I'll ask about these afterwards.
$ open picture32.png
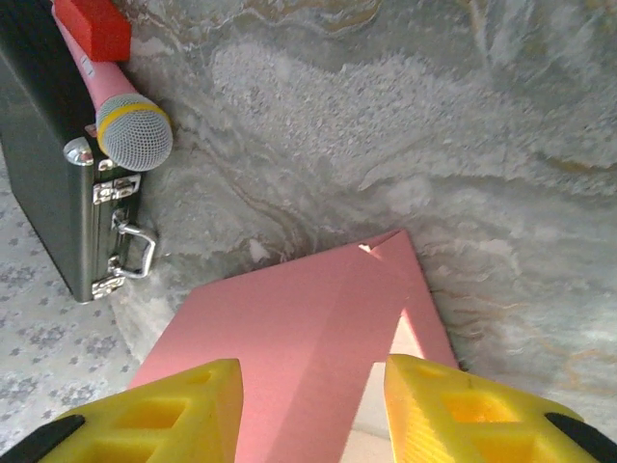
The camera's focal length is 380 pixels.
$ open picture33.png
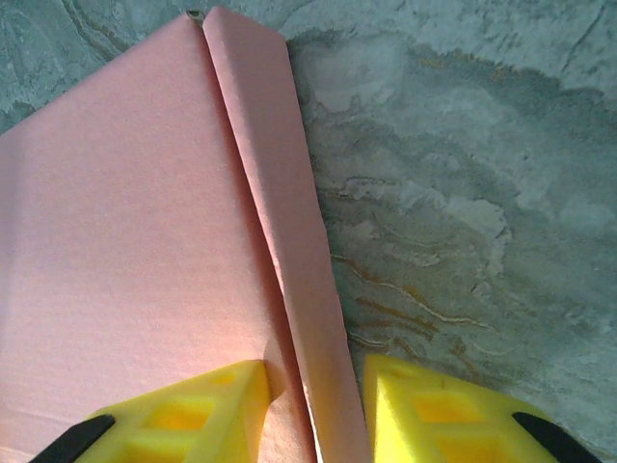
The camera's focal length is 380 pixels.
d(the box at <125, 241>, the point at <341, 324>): 2.6 inches
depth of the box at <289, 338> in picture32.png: 6.3 inches
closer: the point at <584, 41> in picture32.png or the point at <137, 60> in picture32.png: the point at <584, 41> in picture32.png
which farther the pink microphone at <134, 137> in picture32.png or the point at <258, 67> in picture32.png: the pink microphone at <134, 137> in picture32.png
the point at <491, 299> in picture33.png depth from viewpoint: 3.3 inches
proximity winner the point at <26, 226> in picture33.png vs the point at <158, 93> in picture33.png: the point at <158, 93> in picture33.png
